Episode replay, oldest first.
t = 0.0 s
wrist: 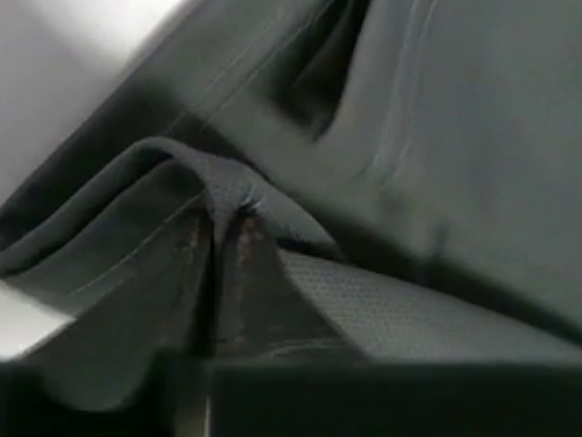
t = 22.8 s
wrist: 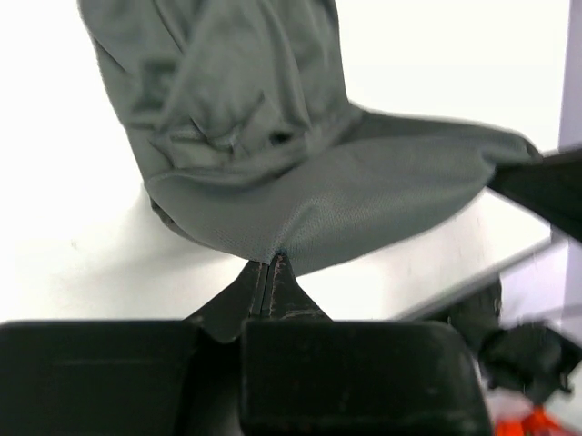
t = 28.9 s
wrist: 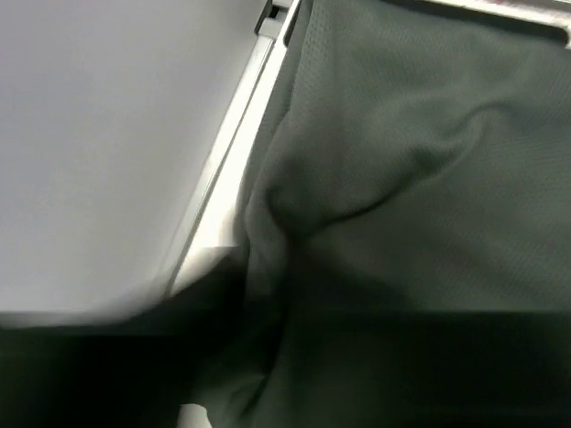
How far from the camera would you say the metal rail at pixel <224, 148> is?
191 millimetres

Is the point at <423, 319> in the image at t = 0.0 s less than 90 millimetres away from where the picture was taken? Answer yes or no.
No

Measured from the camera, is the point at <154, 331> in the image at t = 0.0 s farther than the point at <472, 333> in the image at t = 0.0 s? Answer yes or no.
No

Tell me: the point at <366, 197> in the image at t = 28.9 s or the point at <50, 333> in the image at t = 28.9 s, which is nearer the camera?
The point at <50, 333> in the image at t = 28.9 s

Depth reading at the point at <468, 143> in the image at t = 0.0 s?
189 millimetres

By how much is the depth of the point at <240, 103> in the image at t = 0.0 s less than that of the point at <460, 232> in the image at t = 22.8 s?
301 millimetres

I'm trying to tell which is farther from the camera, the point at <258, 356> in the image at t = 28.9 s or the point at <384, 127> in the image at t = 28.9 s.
The point at <384, 127> in the image at t = 28.9 s

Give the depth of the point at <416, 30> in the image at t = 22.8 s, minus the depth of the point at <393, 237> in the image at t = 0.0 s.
173 millimetres

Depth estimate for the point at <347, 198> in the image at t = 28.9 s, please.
157 millimetres

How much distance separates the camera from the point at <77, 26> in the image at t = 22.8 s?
241 millimetres

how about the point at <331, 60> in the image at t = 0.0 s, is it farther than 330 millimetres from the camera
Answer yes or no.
No

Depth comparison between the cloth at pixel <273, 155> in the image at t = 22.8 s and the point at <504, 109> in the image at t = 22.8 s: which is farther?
The point at <504, 109> in the image at t = 22.8 s

